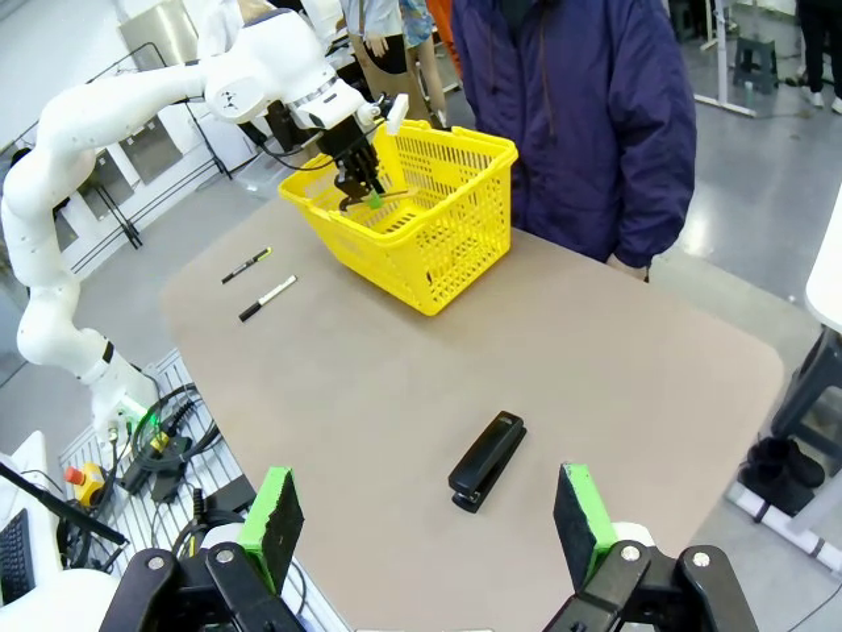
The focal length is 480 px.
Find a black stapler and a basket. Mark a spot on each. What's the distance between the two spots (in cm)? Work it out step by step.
Black stapler: pixel (483, 461), depth ≈ 50.3 cm
Basket: pixel (422, 246), depth ≈ 60.7 cm
Offset across the image ≈ 25.7 cm
Depth offset = 60.7 - 50.3 = 10.4 cm
Distance = √(offset across the image² + depth offset²) = √(25.7² + 10.4²) = 27.7 cm
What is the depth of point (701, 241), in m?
1.860
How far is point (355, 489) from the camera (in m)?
0.572
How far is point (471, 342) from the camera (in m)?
0.673
